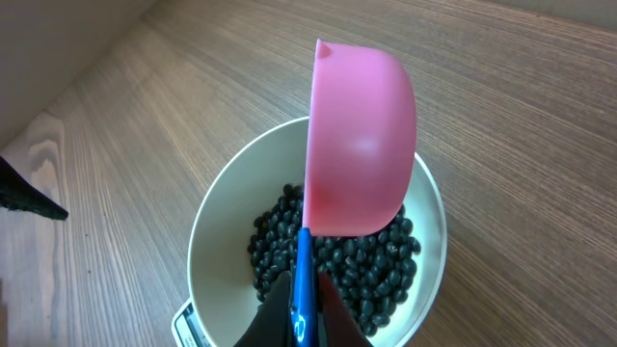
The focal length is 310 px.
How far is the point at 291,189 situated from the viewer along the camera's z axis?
267 mm

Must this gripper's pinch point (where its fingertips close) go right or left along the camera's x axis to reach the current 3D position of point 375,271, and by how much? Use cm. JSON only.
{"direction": "right", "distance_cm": 4.7}

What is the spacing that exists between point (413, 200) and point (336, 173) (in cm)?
12.4

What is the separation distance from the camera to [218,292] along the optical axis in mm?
217

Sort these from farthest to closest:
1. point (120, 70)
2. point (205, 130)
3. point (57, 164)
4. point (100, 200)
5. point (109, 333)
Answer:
point (120, 70), point (57, 164), point (100, 200), point (205, 130), point (109, 333)

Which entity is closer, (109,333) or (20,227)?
(109,333)

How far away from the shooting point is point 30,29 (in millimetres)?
632

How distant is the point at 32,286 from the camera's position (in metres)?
0.44

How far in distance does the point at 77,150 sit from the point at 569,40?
2.358 feet

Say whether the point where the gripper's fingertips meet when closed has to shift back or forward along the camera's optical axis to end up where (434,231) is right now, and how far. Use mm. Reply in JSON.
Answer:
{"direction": "forward", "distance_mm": 79}

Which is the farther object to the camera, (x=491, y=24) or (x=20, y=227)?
(x=20, y=227)

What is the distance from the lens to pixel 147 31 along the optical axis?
26.66 inches

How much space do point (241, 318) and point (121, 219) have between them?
0.30 m

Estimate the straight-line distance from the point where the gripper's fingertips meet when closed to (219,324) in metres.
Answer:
0.13

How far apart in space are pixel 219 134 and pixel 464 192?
0.30 metres

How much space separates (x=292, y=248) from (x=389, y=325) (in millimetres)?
86

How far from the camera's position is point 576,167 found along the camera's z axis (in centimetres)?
23.4

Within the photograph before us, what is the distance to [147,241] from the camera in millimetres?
387

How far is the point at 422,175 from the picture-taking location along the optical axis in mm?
176

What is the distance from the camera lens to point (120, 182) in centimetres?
46.7

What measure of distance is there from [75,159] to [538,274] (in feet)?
2.21

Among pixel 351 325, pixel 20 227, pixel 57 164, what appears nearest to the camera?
pixel 351 325

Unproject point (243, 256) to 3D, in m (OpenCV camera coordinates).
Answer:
(-0.049, 0.067, 0.250)

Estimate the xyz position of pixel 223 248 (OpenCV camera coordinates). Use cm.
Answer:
(-6.3, 5.7, 23.8)

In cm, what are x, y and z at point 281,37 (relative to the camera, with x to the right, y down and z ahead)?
(-3.6, -20.2, 46.2)

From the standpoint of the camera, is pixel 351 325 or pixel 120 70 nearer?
pixel 351 325

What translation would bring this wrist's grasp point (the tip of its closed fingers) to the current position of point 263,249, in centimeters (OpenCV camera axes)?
(-3.3, 2.7, 15.7)
